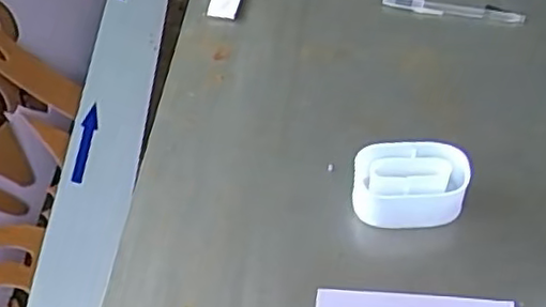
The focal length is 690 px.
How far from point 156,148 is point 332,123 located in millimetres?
154

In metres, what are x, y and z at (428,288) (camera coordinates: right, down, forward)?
(0.113, 0.098, 0.497)

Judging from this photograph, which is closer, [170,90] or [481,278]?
[481,278]

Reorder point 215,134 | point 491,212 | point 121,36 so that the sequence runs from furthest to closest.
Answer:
point 121,36 → point 215,134 → point 491,212

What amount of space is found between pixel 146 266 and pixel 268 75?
0.22 meters

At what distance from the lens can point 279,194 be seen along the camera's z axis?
572 mm

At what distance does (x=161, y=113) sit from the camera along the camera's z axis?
62.1cm

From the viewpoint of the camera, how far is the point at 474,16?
681 mm

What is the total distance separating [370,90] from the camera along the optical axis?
62.8 centimetres

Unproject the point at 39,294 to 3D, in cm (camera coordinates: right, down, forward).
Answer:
(-44.0, 26.6, 131.3)

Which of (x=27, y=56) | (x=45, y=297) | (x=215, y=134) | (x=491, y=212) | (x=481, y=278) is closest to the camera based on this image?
(x=481, y=278)

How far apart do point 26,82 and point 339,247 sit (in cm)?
112.5

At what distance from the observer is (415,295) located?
1.621ft

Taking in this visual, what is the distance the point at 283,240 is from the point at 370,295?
0.09 metres

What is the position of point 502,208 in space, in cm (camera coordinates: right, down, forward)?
(18.5, 4.4, 55.3)

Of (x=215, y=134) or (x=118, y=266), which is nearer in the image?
(x=118, y=266)

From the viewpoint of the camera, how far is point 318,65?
2.141ft

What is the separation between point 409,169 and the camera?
20.47 inches

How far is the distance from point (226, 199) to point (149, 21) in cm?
133.6

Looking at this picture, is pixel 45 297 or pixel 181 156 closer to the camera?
pixel 181 156

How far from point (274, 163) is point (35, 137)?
0.99 m

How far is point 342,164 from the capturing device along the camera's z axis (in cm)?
56.9

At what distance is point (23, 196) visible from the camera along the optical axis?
1400 mm
